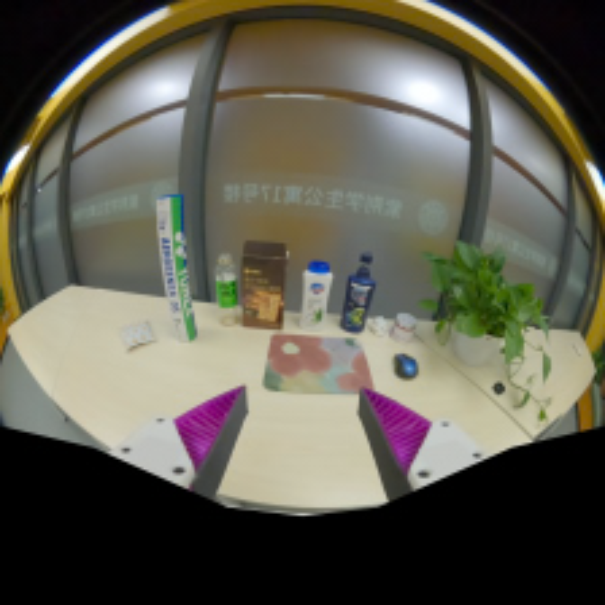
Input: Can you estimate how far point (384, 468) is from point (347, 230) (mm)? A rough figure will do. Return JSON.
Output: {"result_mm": 747}
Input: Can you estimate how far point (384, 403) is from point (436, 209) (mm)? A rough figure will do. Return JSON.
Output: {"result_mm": 796}
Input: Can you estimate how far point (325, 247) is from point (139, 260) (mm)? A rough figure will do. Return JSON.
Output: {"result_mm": 772}
